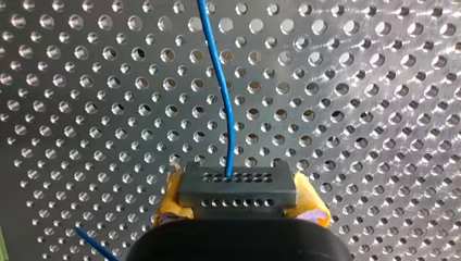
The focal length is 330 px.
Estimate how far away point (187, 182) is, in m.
0.121
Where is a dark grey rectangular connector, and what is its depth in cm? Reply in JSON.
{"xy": [253, 195], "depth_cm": 11.4}
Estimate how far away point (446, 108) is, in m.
0.229
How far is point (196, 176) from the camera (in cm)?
12.3
